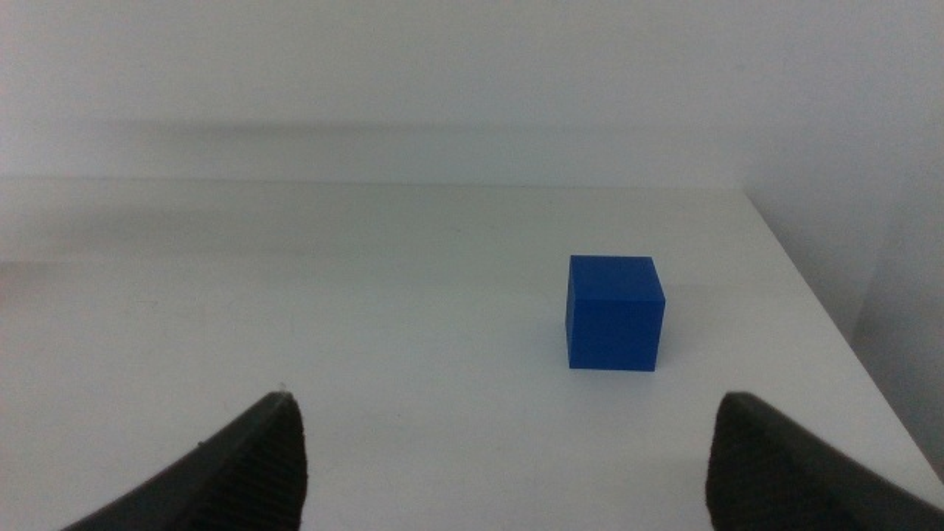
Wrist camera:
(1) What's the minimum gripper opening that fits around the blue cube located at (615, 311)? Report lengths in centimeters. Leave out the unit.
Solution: 5.2
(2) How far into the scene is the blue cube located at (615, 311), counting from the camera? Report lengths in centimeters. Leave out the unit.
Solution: 36.7
